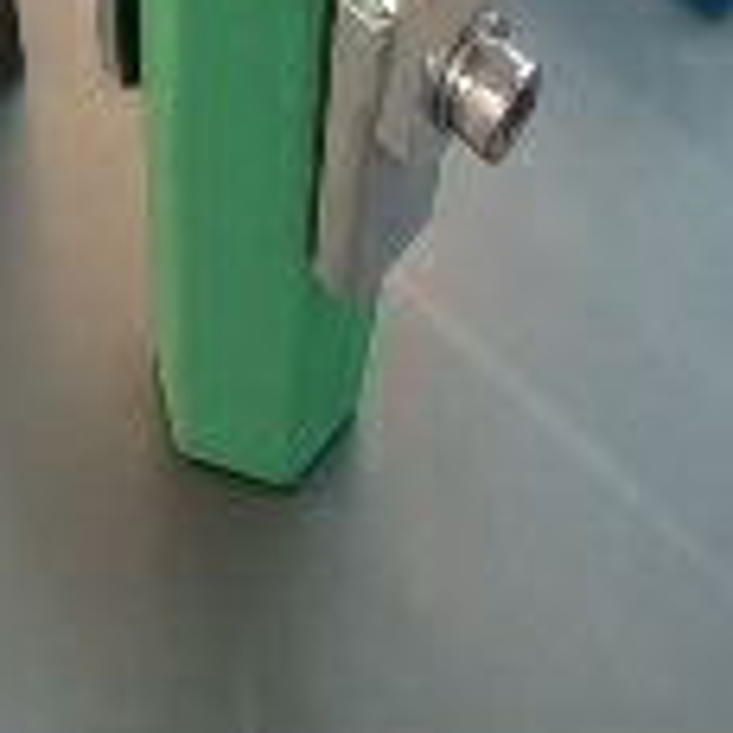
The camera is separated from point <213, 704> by 165 millimeters.
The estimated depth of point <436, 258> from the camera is 212 millimeters.
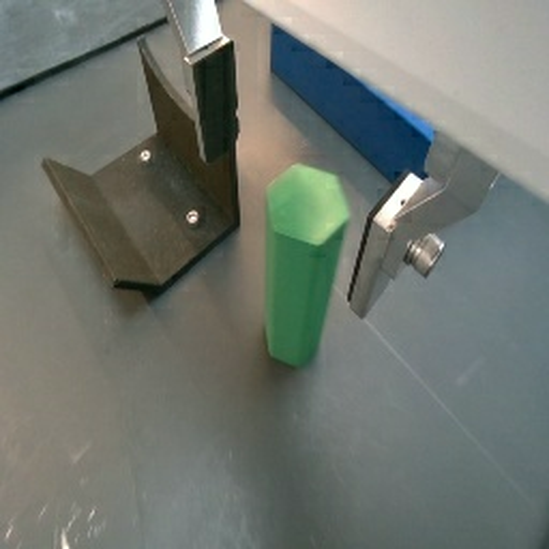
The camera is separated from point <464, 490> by 196 millimeters.
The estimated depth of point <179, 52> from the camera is 402 millimeters.
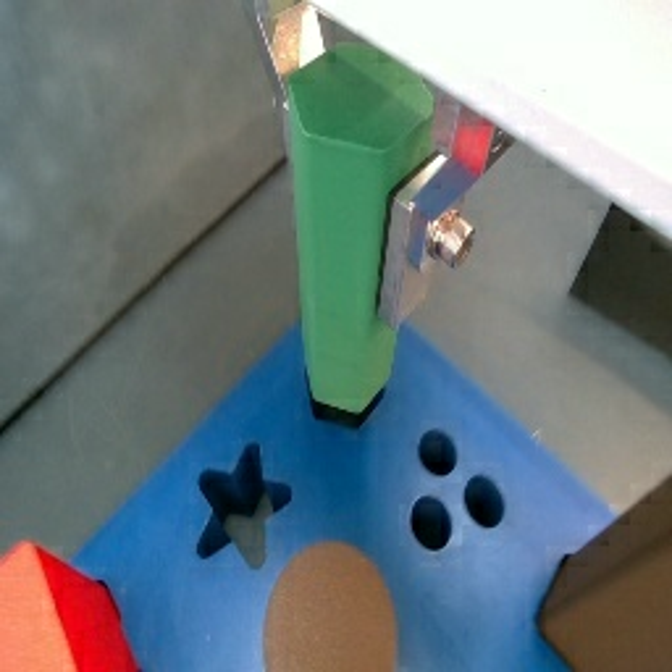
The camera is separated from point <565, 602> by 146 millimeters.
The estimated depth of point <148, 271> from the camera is 318 millimeters.
